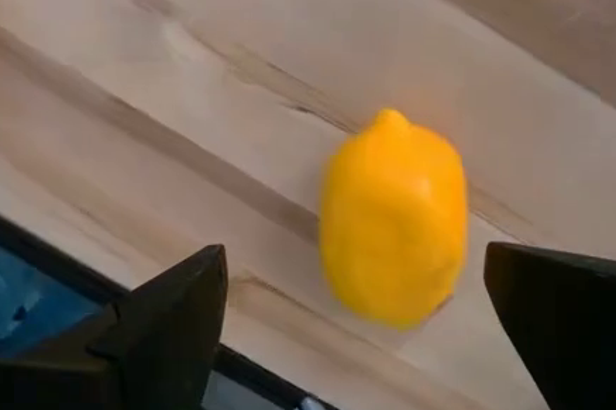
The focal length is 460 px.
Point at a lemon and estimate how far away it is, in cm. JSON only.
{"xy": [393, 217], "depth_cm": 12.7}
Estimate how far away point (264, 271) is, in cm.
20.0
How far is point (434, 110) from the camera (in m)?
0.150
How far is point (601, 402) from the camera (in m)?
0.071
